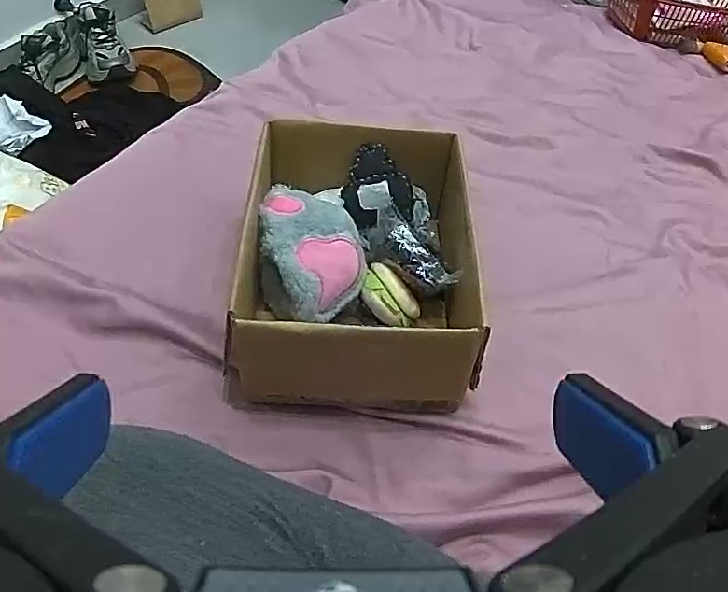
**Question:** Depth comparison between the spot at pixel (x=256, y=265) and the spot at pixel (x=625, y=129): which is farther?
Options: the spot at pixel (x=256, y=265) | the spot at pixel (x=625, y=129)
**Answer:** the spot at pixel (x=625, y=129)

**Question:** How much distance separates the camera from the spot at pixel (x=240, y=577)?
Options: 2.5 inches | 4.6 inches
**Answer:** 2.5 inches

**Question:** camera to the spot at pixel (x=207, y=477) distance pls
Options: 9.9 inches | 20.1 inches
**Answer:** 9.9 inches

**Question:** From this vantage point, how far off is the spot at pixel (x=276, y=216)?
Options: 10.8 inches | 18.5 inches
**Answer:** 18.5 inches

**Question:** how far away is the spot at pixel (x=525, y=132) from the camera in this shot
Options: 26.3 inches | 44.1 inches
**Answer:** 26.3 inches

